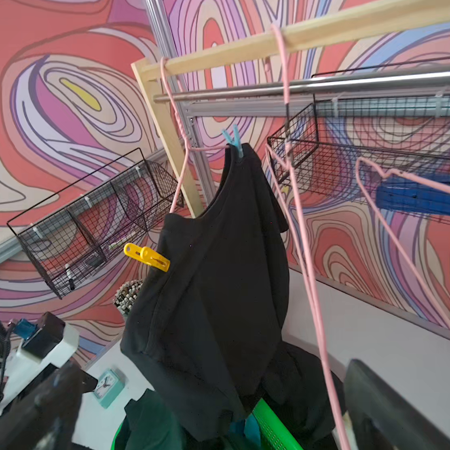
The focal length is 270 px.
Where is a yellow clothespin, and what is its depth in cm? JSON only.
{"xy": [143, 254], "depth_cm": 27.8}
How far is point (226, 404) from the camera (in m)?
0.356
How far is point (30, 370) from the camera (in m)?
0.288
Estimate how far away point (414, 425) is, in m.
0.068
